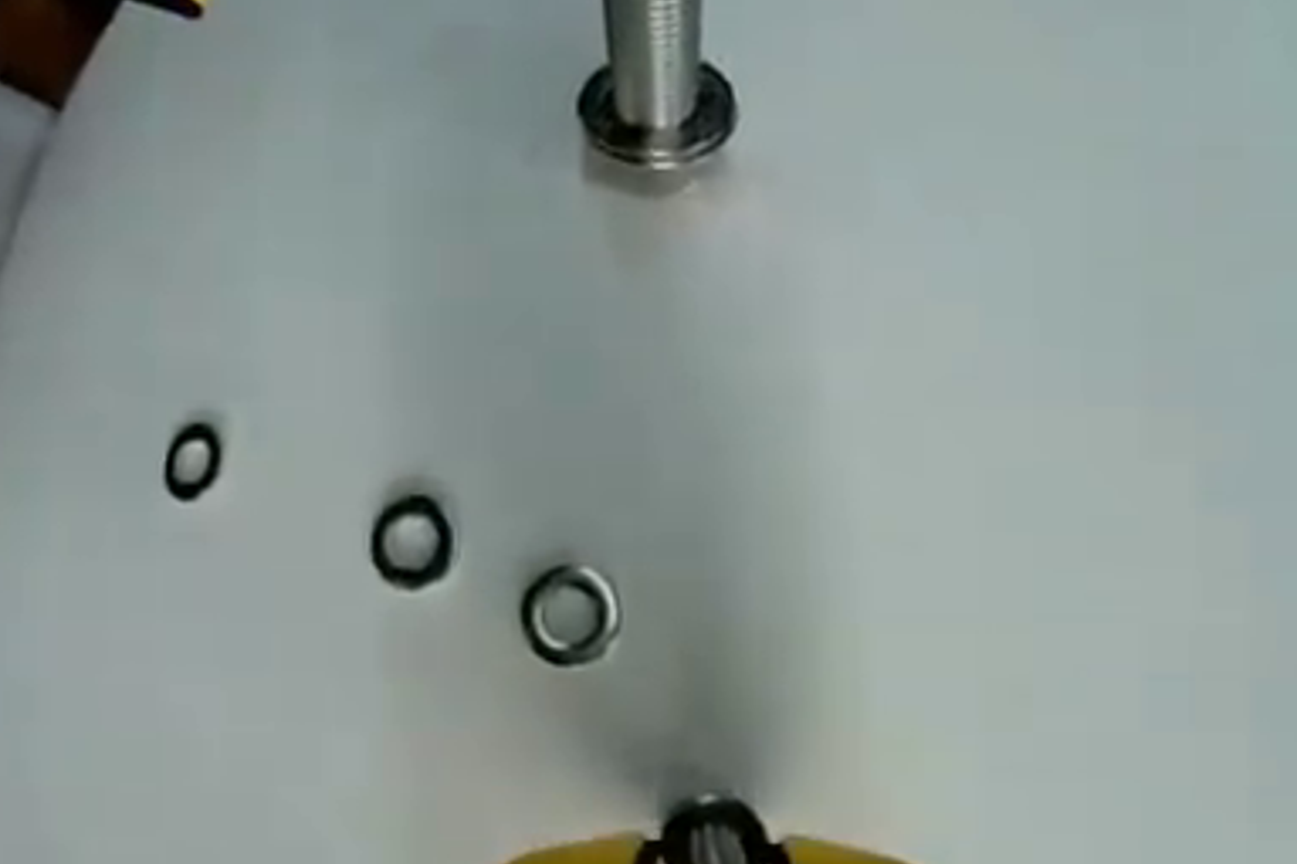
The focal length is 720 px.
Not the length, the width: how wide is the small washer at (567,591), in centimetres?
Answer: 1.8 cm
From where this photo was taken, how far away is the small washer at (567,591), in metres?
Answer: 0.134 m
